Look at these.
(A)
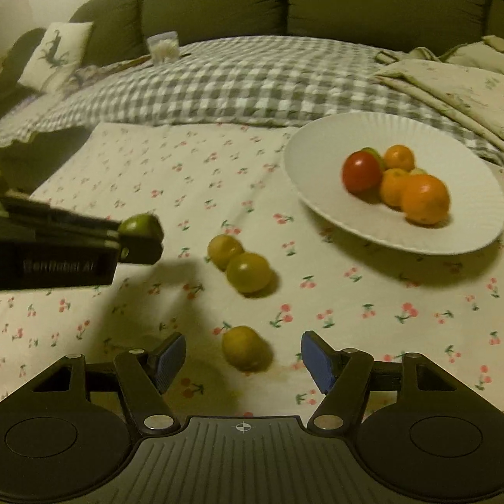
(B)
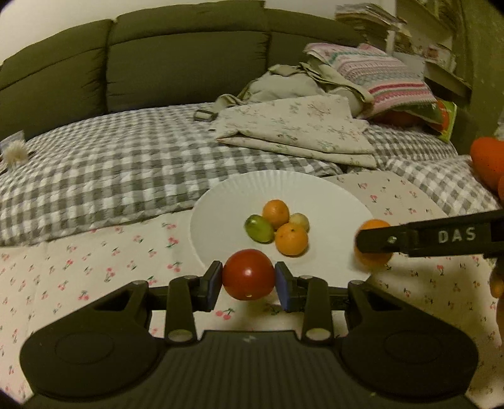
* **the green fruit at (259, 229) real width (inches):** 1
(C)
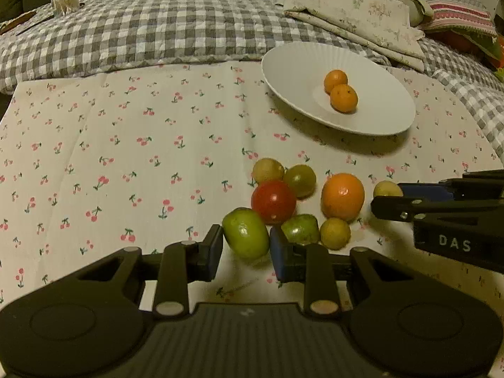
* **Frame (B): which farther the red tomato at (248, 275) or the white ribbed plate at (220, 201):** white ribbed plate
